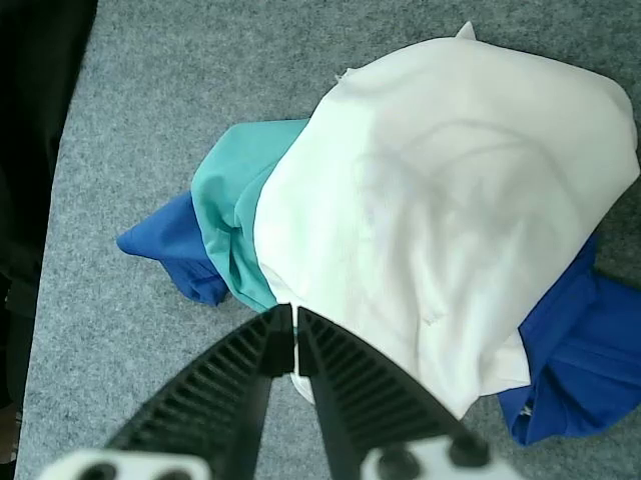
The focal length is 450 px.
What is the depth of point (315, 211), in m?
0.245
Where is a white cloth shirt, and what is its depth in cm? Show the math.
Location: (444, 184)
Endpoints: (305, 128), (567, 265)
Span in pixels = √((567 - 305)² + (265 - 128)²) = 296 px
Real span ≈ 16.0 cm
Depth = focal length × real span / span in pixels = 450 × 16.0 / 296 = 24.3 cm
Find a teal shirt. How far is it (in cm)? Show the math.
Location: (227, 182)
Endpoints: (226, 283), (254, 123)
Span in pixels = √((254 - 226)² + (283 - 123)²) = 162 px
Real span ≈ 11.0 cm
Depth = focal length × real span / span in pixels = 450 × 11.0 / 162 = 30.6 cm
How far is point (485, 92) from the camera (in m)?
0.232
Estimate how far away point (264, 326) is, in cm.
12.0
